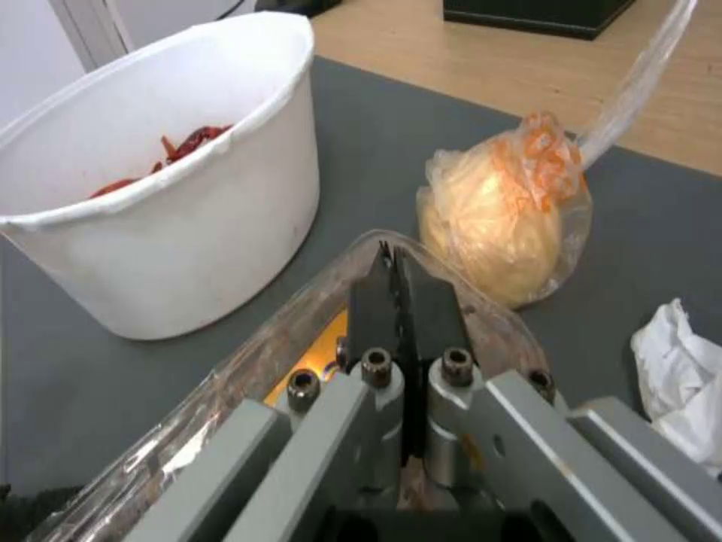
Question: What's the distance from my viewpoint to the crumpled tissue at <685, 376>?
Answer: Close to 14.4 cm.

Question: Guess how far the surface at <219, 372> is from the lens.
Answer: 22.0 cm, roughly.

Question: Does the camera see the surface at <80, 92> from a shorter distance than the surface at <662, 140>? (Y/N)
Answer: N

